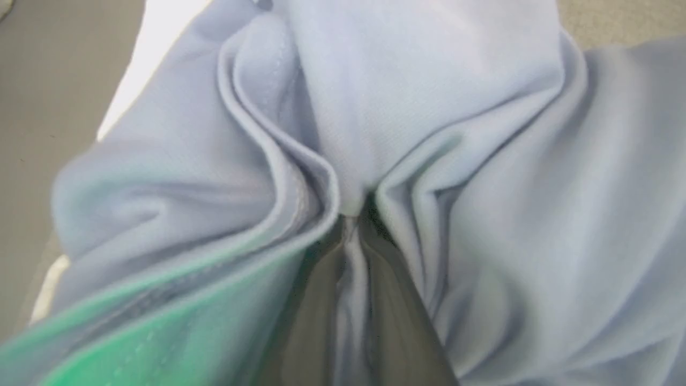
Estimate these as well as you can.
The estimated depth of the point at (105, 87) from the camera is 63.0 centimetres.
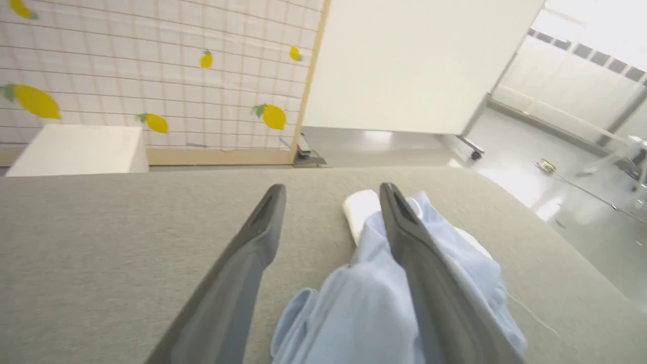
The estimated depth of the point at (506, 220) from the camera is 42.9 centimetres.
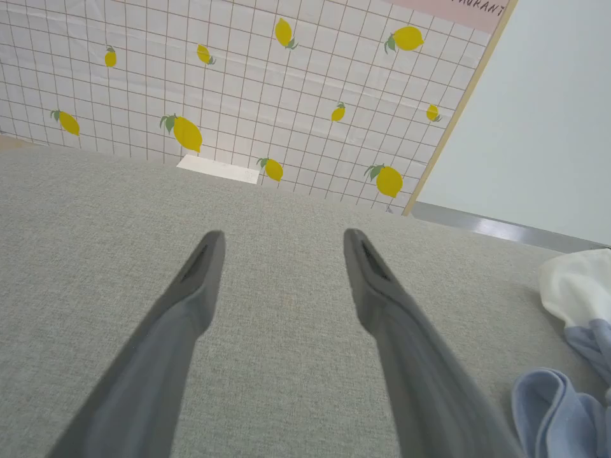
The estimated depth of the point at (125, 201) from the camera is 28.3 centimetres.
